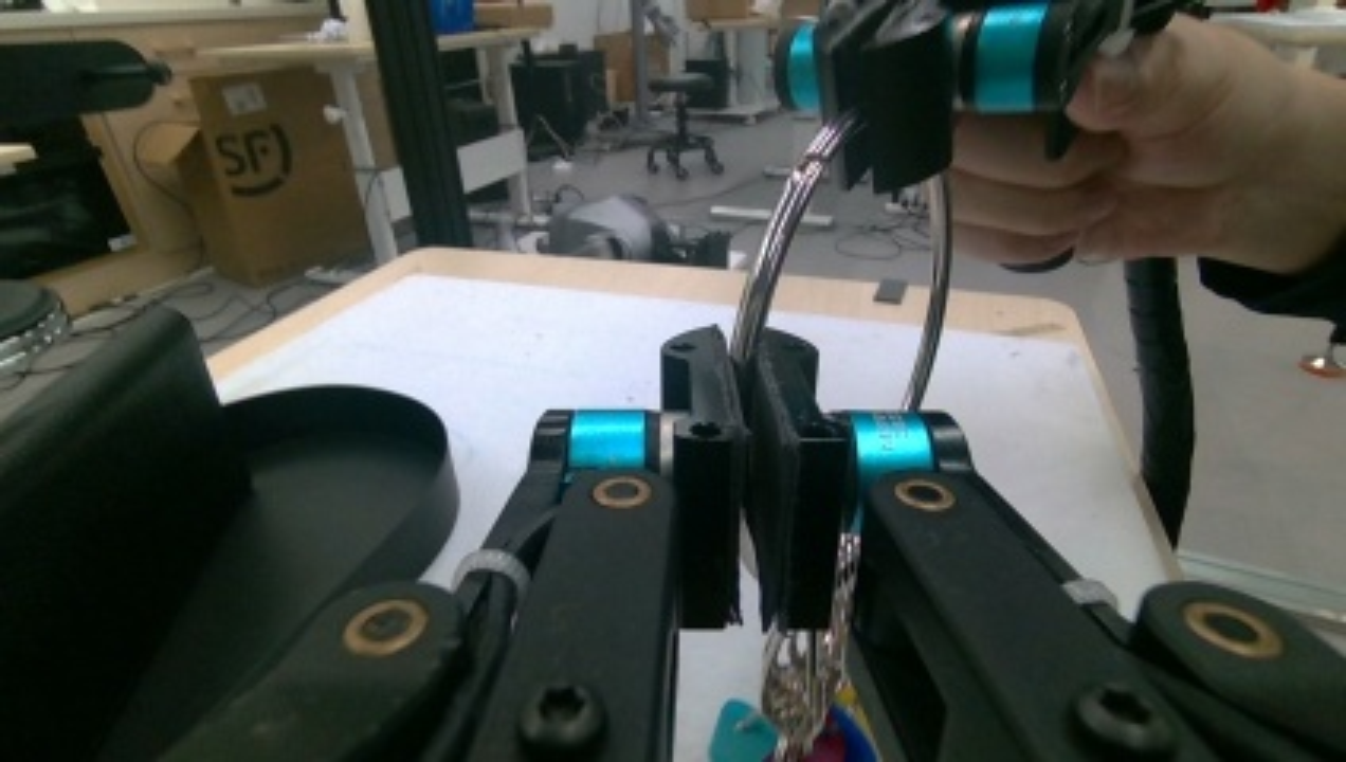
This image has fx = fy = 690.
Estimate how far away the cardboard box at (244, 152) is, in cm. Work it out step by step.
True size ≈ 63.2 cm
Endpoints: (223, 73), (279, 278)
Size in the image = √((279 − 223)² + (278 − 73)²) = 213 px
Depth = focal length × true size / size in the image = 690 × 63.2 / 213 = 204.7 cm
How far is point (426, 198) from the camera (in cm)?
130.8
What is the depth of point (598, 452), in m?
0.09
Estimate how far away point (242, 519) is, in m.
0.31
